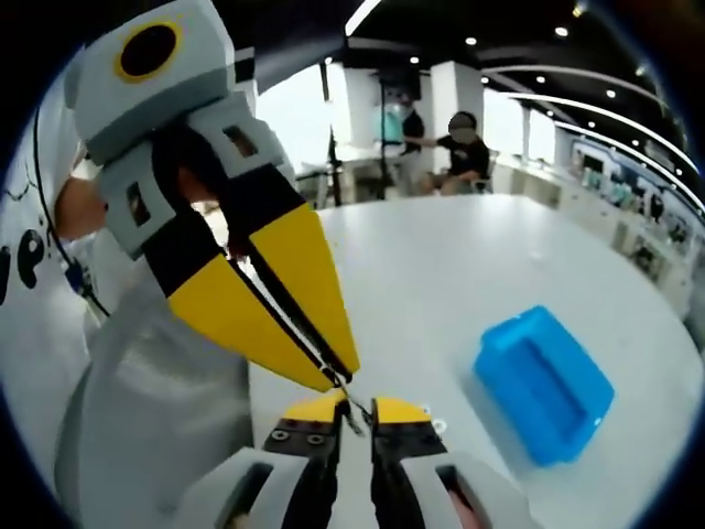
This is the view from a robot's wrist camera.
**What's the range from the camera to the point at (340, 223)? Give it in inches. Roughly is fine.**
23 inches

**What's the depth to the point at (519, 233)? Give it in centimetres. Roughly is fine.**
52 centimetres

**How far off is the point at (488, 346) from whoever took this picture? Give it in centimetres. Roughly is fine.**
19 centimetres

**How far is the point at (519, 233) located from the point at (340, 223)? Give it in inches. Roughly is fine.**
20 inches

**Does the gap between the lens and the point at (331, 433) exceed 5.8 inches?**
Nope

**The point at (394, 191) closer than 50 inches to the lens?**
Nope

